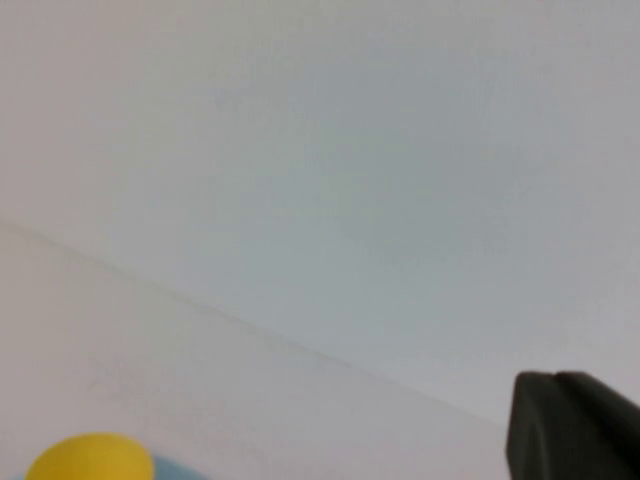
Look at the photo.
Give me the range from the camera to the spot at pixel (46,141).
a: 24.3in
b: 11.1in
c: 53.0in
a
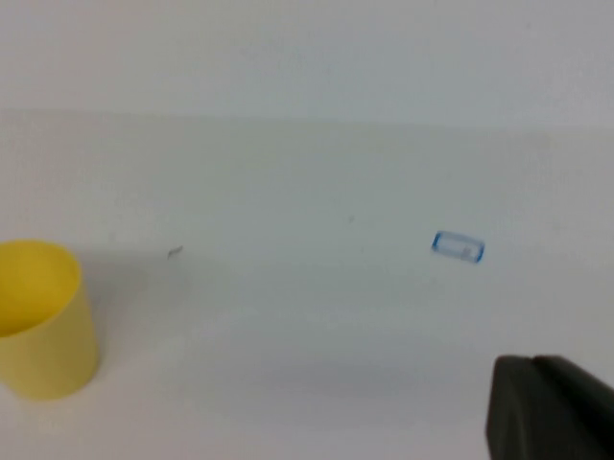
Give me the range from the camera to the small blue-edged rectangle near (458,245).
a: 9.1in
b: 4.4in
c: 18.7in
c
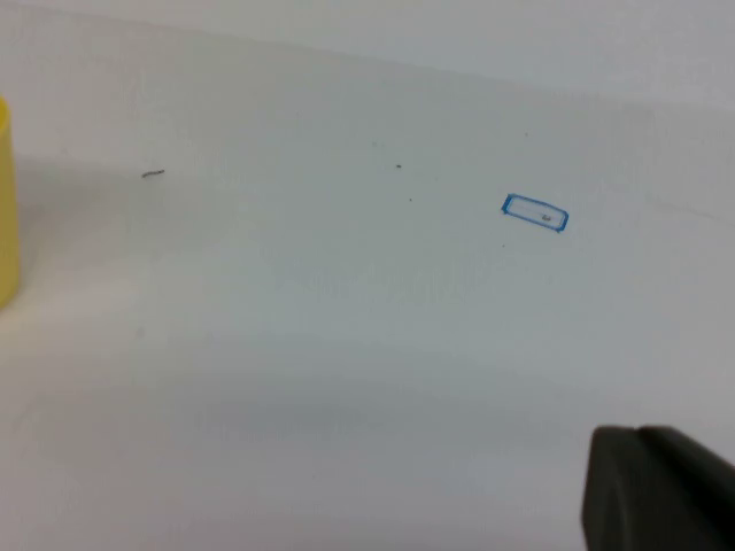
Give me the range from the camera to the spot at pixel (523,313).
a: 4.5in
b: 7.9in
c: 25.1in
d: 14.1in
d
